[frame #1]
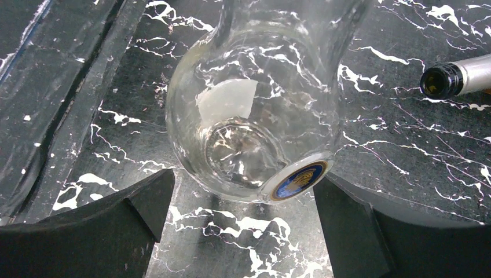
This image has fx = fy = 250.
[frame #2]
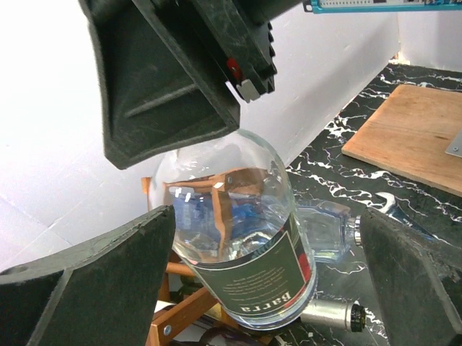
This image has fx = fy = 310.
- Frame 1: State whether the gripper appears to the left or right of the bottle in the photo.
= left
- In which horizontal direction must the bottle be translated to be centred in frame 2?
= left
